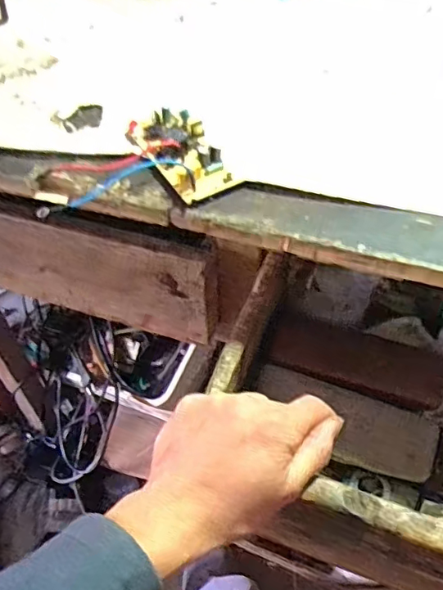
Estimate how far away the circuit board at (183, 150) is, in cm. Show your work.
Edge pixels: (151, 114), (217, 195)
Actual size ≈ 8.1 cm
Apparent size = √((217 - 151)² + (195 - 114)²) = 104 px
Focal length ≈ 550 px
Distance from the camera = focal length × actual size / apparent size = 550 × 8.1 / 104 = 42.8 cm
